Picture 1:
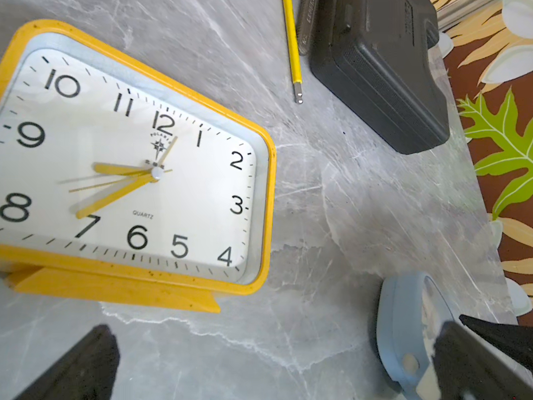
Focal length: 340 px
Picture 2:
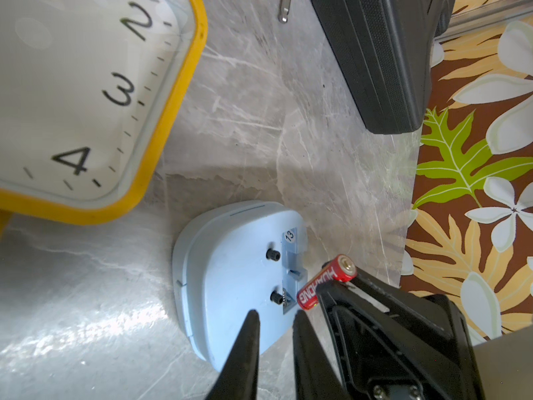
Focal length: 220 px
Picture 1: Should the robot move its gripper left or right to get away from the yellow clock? right
